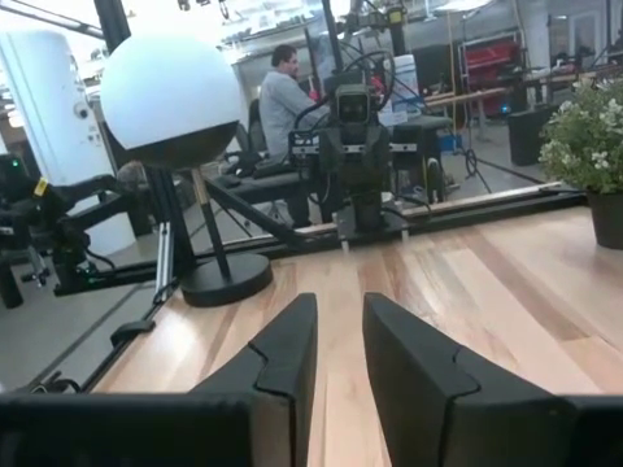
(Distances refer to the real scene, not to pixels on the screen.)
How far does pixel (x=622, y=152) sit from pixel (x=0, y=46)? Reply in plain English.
From pixel (x=0, y=46) to pixel (x=622, y=152) it is 403.4 centimeters.

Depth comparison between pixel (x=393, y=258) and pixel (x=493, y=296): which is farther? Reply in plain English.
Of the pair pixel (x=393, y=258) and pixel (x=493, y=296), the one farther out is pixel (x=393, y=258).

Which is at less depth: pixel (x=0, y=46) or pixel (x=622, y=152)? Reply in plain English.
Of pixel (x=0, y=46) and pixel (x=622, y=152), nearest the camera position is pixel (x=622, y=152).

